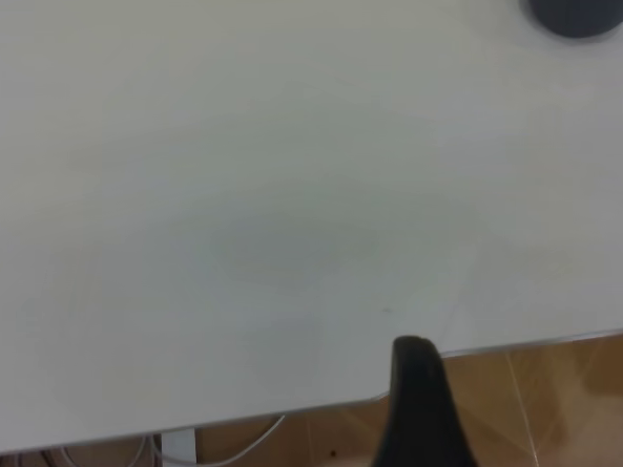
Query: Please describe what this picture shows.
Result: The picture shows a largely bare, pale tabletop seen from above, with a dark rounded object at the upper right, a dark gripper finger at the bottom, and a brownish floor with cables beyond the table's edge.
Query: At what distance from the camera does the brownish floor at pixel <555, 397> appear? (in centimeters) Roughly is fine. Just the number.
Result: 151
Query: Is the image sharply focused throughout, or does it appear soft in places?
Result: The image appears somewhat soft, and the dark object at the bottom edge is blurred.
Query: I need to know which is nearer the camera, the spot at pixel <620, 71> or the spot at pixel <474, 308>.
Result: spot at pixel <474, 308>
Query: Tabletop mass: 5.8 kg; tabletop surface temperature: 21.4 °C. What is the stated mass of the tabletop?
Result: The stated mass of the tabletop is 5.8 kg.
